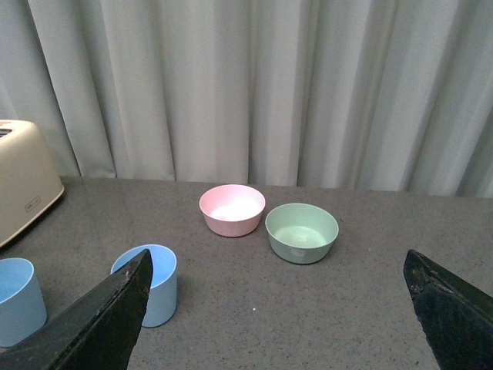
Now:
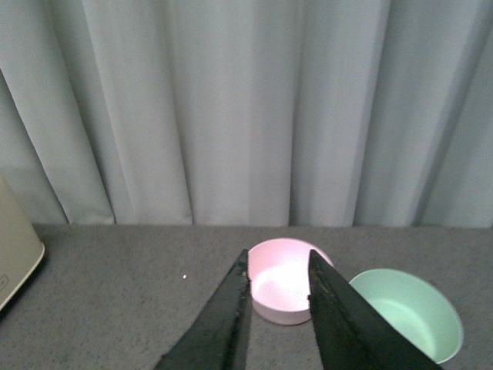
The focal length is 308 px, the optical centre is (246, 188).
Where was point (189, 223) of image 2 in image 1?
[172, 179]
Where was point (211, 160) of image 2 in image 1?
[188, 129]
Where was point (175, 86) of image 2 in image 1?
[163, 73]
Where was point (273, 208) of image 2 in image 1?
[234, 168]
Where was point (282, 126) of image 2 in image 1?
[238, 104]
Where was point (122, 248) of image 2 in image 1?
[120, 192]
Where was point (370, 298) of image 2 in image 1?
[290, 223]
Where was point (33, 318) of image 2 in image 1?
[56, 227]
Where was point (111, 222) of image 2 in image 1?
[113, 176]
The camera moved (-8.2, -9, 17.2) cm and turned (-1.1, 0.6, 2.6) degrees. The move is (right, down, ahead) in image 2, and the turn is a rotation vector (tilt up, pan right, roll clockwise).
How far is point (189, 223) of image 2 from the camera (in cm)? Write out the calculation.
Match in image 1: (172, 179)
Lens distortion: small
Corrected for the turn = (172, 179) rotated by (1.1, -0.6, -2.6) degrees = (168, 177)
Disparity in y = 177 - 223 = -46 px
Pixels from centre = 177 - 188 = -11 px
Depth = (focal length * move down - pixels from centre * move ahead) / disparity = (308 * (-9) - (-11) * 17.2) / (-46) = (-2772 - (-189.2)) / (-46) = -2582.8 / (-46) = 56.1 cm
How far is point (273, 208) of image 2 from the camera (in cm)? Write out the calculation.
Match in image 1: (234, 168)
Lens distortion: small
Corrected for the turn = (234, 168) rotated by (1.1, -0.6, -2.6) degrees = (230, 163)
Disparity in y = 163 - 208 = -45 px
Pixels from centre = 163 - 188 = -25 px
Depth = (focal length * move down - pixels from centre * move ahead) / disparity = (308 * (-9) - (-25) * 17.2) / (-45) = (-2772 - (-430)) / (-45) = -2342 / (-45) = 52.0 cm
